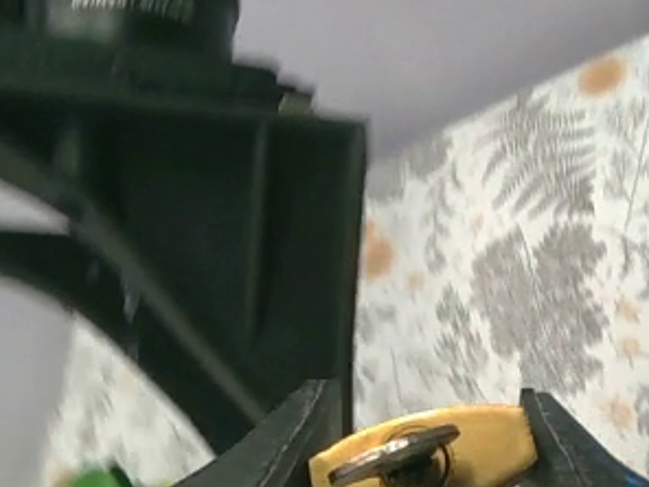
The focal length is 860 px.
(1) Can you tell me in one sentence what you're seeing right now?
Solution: I see a brass-coloured lock with a key in it between my dark gripper fingers, with a large black structure on the left and a white surface printed with grey leaves and orange spots behind.
(2) Is the brass padlock at pixel (454,466) or point (498,209) the nearer one?
Solution: brass padlock at pixel (454,466)
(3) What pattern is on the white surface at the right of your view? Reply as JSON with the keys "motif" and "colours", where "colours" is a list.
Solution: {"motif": "leaves and plants", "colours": ["grey", "orange"]}
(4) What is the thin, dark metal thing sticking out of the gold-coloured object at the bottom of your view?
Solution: A key
